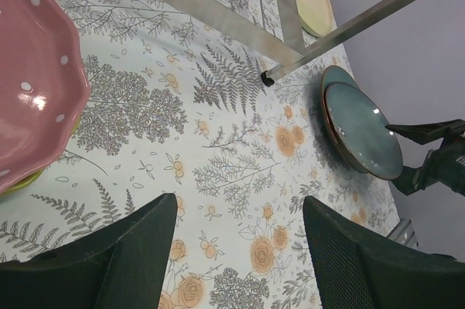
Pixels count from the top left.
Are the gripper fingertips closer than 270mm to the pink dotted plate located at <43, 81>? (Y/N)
Y

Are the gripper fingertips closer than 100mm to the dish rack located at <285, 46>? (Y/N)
N

